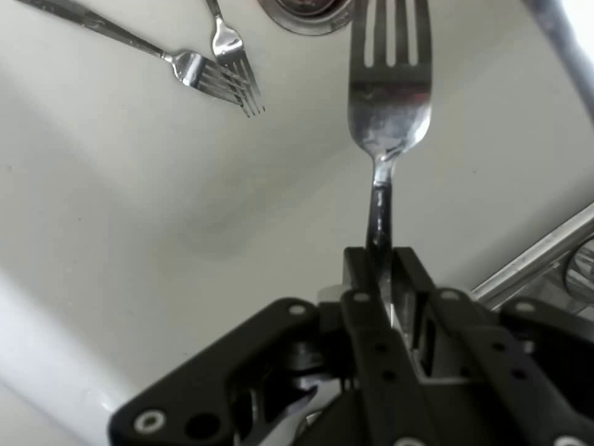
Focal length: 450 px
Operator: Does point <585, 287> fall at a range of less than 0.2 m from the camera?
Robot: Nope.
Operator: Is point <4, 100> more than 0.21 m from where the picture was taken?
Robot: Yep.
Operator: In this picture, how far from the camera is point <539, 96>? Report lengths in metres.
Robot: About 0.382 m.
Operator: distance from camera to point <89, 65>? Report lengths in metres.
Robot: About 0.367 m.
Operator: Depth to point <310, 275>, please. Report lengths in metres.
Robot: About 0.406 m.
